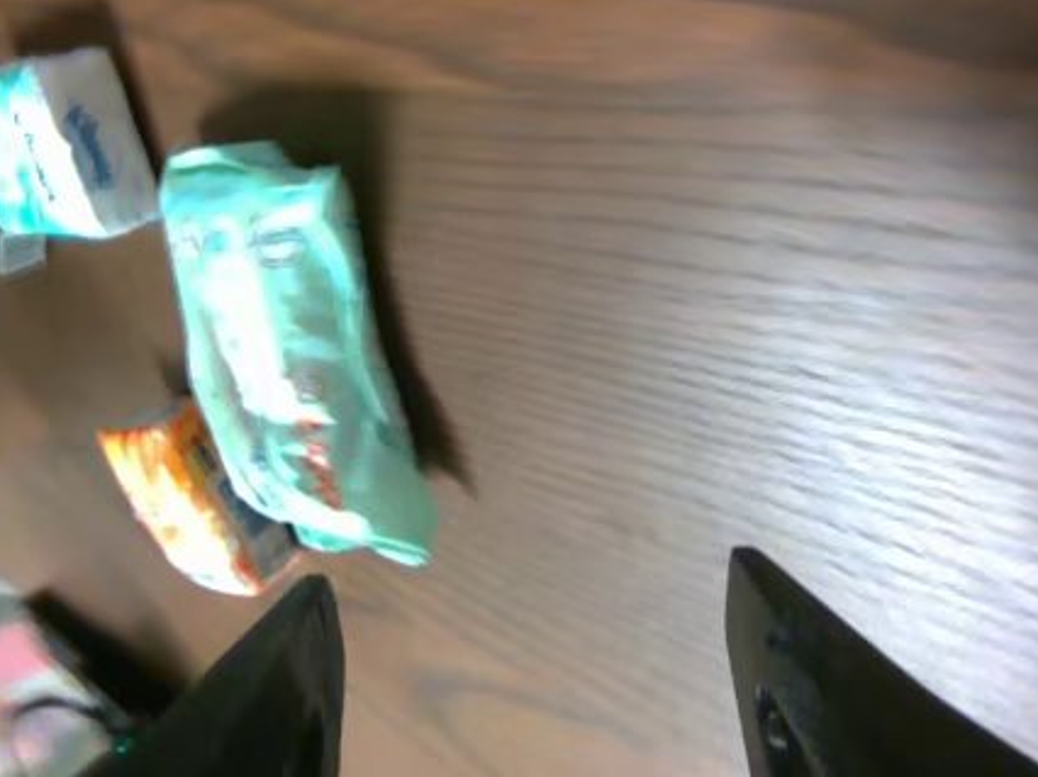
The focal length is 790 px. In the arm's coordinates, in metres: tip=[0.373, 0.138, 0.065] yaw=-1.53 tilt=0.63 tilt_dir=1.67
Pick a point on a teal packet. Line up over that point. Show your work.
Teal packet: at (291, 378)
Going straight down, the gripper lands at: (753, 370)
Gap right in the picture ~ -0.106 m
Gap up in the picture ~ -0.026 m
Picture right, in the arm's axes = (cos(yaw), sin(yaw)) = (cos(-1.53), sin(-1.53)) = (0.041, -0.999)
Picture up, in the arm's axes = (-sin(yaw), cos(yaw)) = (0.999, 0.041)
Move = gap right * picture right + gap up * picture up = -0.106 * (0.041, -0.999) + (-0.026) * (0.999, 0.041) = (-0.030, 0.105) m
New position = tip + move = (0.373, 0.138) + (-0.030, 0.105) = (0.343, 0.243) m
Distance to move = sqrt((-0.030)**2 + 0.105**2) = 0.109 m
Lined up before the move (within 0.02 m)? 0.109 >= 0.02, so no
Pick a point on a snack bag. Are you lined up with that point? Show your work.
Snack bag: at (227, 546)
Going straight down, the gripper lands at: (753, 370)
Gap right in the picture ~ -0.168 m
Gap up in the picture ~ -0.119 m
Picture right, in the arm's axes = (cos(yaw), sin(yaw)) = (cos(-1.53), sin(-1.53)) = (0.041, -0.999)
Picture up, in the arm's axes = (-sin(yaw), cos(yaw)) = (0.999, 0.041)
Move = gap right * picture right + gap up * picture up = -0.168 * (0.041, -0.999) + (-0.119) * (0.999, 0.041) = (-0.126, 0.163) m
New position = tip + move = (0.373, 0.138) + (-0.126, 0.163) = (0.247, 0.301) m
Distance to move = sqrt((-0.126)**2 + 0.163**2) = 0.206 m
Lined up (within 0.02 m)? 0.206 >= 0.02, so no
